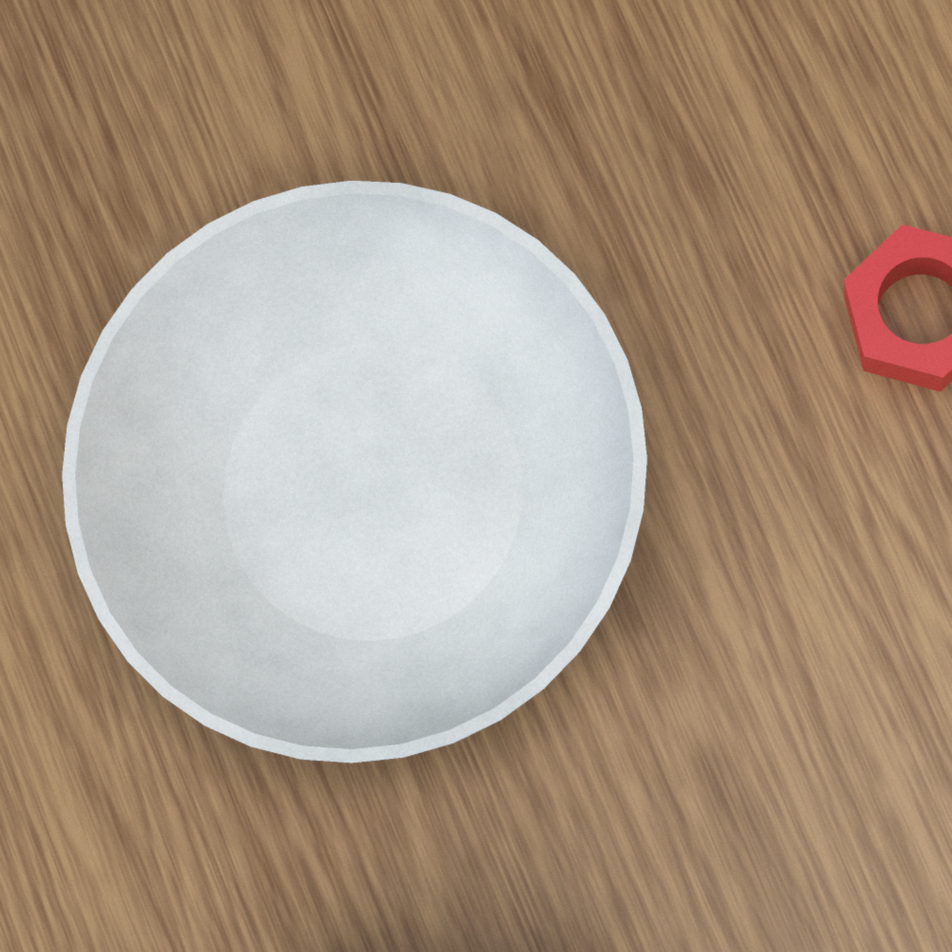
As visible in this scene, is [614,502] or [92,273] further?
[92,273]

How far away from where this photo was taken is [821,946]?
0.707m

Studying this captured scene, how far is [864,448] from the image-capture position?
725 mm

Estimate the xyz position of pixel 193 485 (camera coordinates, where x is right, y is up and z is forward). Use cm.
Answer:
(-6.6, -0.2, 73.3)

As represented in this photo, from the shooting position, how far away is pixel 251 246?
2.367 ft

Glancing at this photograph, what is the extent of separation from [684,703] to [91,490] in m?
0.145

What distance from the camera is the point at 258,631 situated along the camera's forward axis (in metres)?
0.725

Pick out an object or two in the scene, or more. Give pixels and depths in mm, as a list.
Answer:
- nut (868,323): 713 mm

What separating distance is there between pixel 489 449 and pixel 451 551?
2.6 cm

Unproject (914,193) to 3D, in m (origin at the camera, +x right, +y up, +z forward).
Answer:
(0.103, 0.066, 0.734)

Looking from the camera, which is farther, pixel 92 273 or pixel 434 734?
pixel 92 273

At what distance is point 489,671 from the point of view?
707 mm

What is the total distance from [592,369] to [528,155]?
0.066m

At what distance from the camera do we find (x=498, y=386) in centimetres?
73.2

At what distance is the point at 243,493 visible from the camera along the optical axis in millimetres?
736

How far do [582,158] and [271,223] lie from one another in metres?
0.079

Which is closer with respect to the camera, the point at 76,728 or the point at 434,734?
the point at 434,734

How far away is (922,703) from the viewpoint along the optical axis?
714 mm
